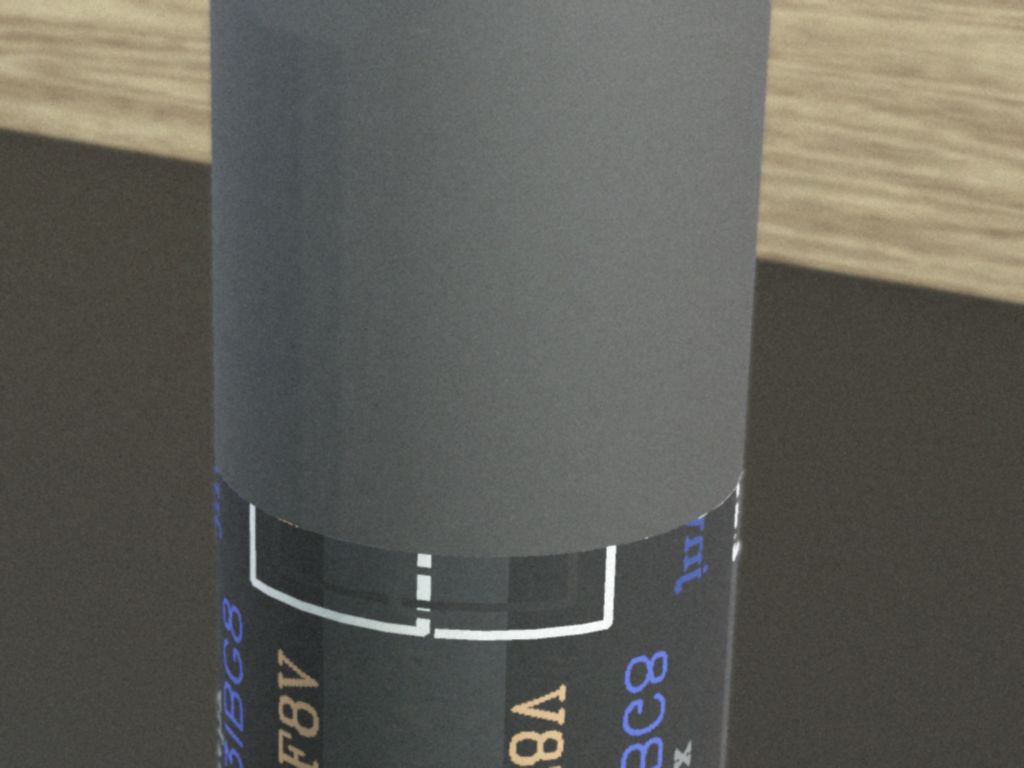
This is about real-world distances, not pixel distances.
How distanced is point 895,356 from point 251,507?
8.649 feet

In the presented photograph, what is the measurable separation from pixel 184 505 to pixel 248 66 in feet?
7.108

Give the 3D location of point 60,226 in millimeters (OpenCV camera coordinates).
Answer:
(-586, -204, 3398)

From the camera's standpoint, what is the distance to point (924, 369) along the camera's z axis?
9.727ft

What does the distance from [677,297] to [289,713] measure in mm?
92

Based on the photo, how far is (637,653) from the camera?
411 mm

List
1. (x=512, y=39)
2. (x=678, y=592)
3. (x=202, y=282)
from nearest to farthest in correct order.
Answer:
(x=512, y=39), (x=678, y=592), (x=202, y=282)

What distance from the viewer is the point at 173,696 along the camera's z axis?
84.67 inches

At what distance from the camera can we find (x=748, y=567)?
7.971 feet

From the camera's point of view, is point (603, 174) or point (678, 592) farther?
point (678, 592)

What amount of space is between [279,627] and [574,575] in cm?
4.9

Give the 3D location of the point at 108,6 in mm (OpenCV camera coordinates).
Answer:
(-572, -535, 3713)

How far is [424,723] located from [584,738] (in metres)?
0.025

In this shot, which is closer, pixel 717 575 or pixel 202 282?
pixel 717 575

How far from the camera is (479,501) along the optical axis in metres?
0.393

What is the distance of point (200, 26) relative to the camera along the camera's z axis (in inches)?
143.71

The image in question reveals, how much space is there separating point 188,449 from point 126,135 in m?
1.195

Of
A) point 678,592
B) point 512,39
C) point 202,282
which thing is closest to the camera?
point 512,39

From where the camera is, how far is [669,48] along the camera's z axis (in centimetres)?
37.8

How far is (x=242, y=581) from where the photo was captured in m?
0.420

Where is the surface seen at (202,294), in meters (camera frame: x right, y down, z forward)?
(-0.372, -0.108, 3.148)

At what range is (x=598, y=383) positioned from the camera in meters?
0.391

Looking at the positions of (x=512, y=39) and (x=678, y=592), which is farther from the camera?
(x=678, y=592)
